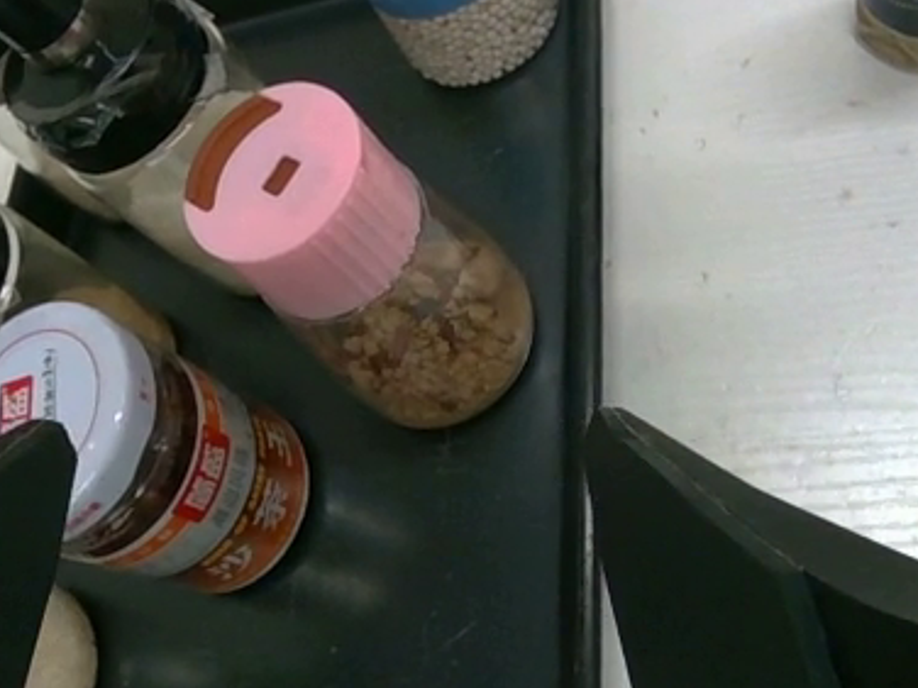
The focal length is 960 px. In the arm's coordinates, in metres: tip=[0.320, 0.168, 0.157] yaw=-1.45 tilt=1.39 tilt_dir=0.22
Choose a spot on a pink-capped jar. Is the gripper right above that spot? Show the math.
Pink-capped jar: pixel (399, 291)
Where the gripper would land: (570, 595)
Error right in the image ≈ -0.016 m
Error up in the image ≈ 0.060 m
Image right, in the arm's axes = (cos(yaw), sin(yaw)) = (cos(-1.45), sin(-1.45)) = (0.121, -0.993)
Image up, in the arm's axes = (-sin(yaw), cos(yaw)) = (0.993, 0.121)
Move = error right * image right + error up * image up = -0.016 * (0.121, -0.993) + 0.060 * (0.993, 0.121) = (0.058, 0.023) m
Target = tip + move = (0.320, 0.168) + (0.058, 0.023) = (0.378, 0.191) m
Distance to move = sqrt(0.058^2 + 0.023^2) = 0.062 m
Lined up (within 0.02 m)? 0.062 >= 0.02, so no
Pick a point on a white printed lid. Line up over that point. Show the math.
White printed lid: pixel (64, 364)
Where the gripper would land: (570, 595)
Error right in the image ≈ -0.095 m
Error up in the image ≈ 0.048 m
Image right, in the arm's axes = (cos(yaw), sin(yaw)) = (cos(-1.45), sin(-1.45)) = (0.121, -0.993)
Image up, in the arm's axes = (-sin(yaw), cos(yaw)) = (0.993, 0.121)
Move = error right * image right + error up * image up = -0.095 * (0.121, -0.993) + 0.048 * (0.993, 0.121) = (0.036, 0.100) m
Target = tip + move = (0.320, 0.168) + (0.036, 0.100) = (0.356, 0.268) m
Distance to move = sqrt(0.036^2 + 0.100^2) = 0.106 m
Lined up already (within 0.02 m)? 0.106 >= 0.02, so no
